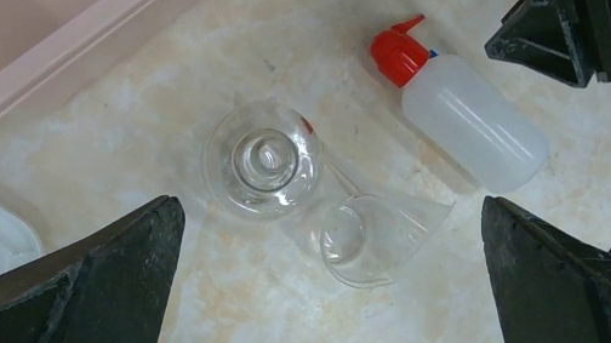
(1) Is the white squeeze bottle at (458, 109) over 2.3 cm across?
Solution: Yes.
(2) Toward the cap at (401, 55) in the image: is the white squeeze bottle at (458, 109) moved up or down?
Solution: Up.
